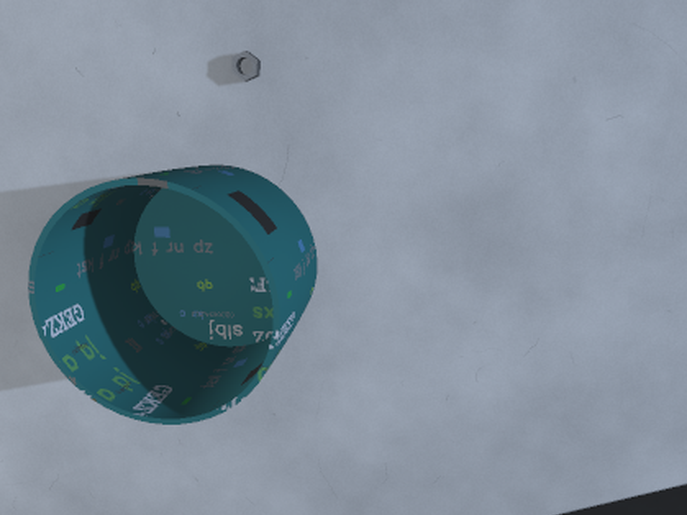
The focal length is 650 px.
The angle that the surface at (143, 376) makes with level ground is 89°.
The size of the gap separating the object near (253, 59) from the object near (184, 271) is 3.3 centimeters.
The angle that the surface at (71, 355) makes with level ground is 90°.
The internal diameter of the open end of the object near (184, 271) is 7.9 centimeters.
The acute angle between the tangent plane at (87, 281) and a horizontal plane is 89°.
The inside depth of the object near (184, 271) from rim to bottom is 6.5 centimeters.
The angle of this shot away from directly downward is 16°.
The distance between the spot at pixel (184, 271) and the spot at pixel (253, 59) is 9.1 centimeters.
